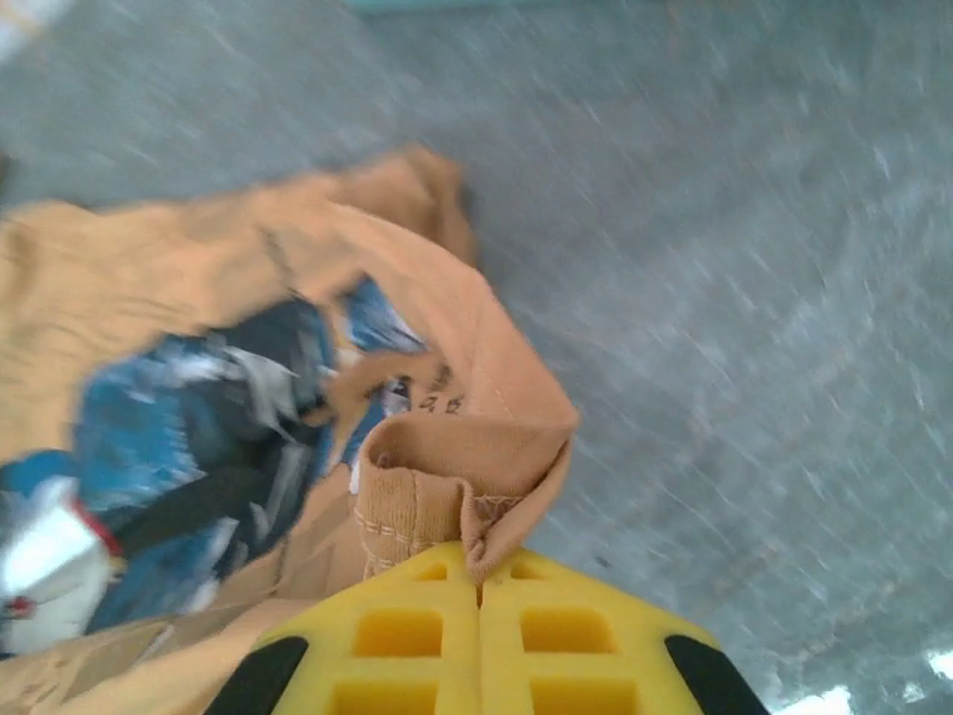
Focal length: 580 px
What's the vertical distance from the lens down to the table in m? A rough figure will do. 0.27
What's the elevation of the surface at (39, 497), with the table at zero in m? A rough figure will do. 0.03
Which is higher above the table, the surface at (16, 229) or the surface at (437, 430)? surface at (437, 430)
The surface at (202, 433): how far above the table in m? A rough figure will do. 0.02
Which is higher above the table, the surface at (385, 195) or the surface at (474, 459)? surface at (474, 459)
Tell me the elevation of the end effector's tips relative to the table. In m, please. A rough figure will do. 0.18
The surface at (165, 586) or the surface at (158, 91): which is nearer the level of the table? surface at (158, 91)
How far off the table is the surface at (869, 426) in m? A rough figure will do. 0.00
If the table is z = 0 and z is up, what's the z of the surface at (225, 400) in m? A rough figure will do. 0.02
